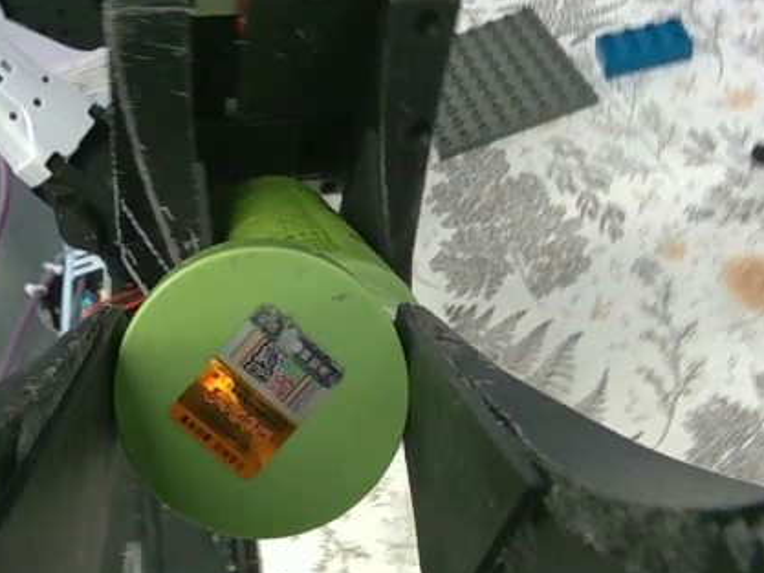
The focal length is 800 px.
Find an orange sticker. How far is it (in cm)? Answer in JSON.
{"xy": [228, 416], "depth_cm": 13.0}
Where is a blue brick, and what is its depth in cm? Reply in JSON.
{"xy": [643, 48], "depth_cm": 60.5}
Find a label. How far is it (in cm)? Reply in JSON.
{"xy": [266, 383], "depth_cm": 12.9}
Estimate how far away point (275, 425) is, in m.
0.130
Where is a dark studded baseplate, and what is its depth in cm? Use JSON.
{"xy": [513, 85], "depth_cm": 64.0}
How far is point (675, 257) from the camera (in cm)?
50.9
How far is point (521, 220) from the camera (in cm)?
56.4
